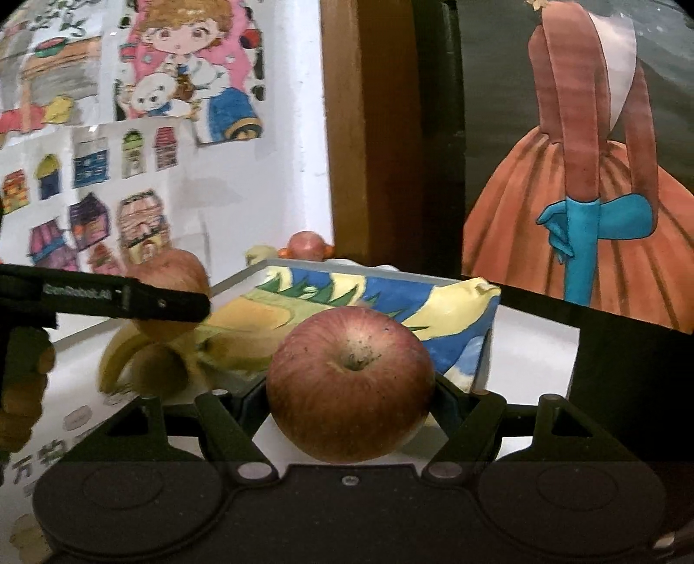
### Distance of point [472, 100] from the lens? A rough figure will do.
525mm

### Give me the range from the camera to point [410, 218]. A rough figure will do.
654mm

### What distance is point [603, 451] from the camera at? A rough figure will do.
51mm

